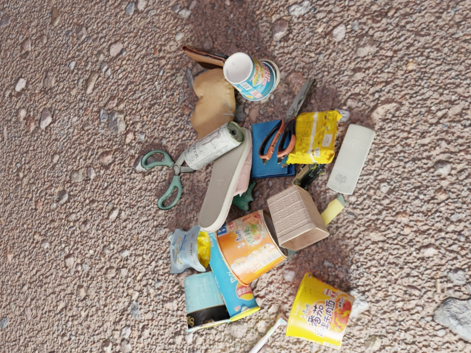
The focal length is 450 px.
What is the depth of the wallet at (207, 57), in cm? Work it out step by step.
Opposite edges: (181, 49), (226, 60)
Physical span parallel to the image plane ≈ 11.1 cm
Span in the image = √((226 − 181)² + (60 − 49)²) = 46 px
Depth = focal length × physical span / span in the image = 450 × 11.1 / 46 = 108.6 cm
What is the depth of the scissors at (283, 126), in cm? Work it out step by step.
Opposite edges: (315, 79), (259, 157)
Physical span parallel to the image plane ≈ 21.2 cm
Span in the image = √((315 − 259)² + (157 − 79)²) = 96 px
Depth = focal length × physical span / span in the image = 450 × 21.2 / 96 = 99.4 cm
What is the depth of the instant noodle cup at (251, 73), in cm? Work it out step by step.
Opposite edges: (223, 75), (280, 75)
Physical span parallel to the image plane ≈ 12.9 cm
Span in the image = 280 − 223 = 57 px
Depth = focal length × physical span / span in the image = 450 × 12.9 / 57 = 101.8 cm
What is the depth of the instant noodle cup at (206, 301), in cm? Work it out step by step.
Opposite edges: (196, 273), (208, 327)
Physical span parallel to the image plane ≈ 13.0 cm
Span in the image = √((208 − 196)² + (327 − 273)²) = 55 px
Depth = focal length × physical span / span in the image = 450 × 13.0 / 55 = 106.4 cm
